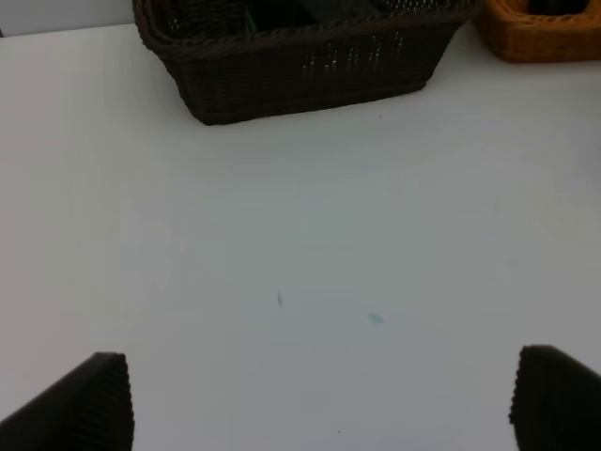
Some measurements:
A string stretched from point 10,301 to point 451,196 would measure 363 mm.
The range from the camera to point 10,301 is 422 mm.
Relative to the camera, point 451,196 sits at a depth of 503 mm.
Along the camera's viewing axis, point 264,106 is 538 mm out.
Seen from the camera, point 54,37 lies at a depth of 616 mm.
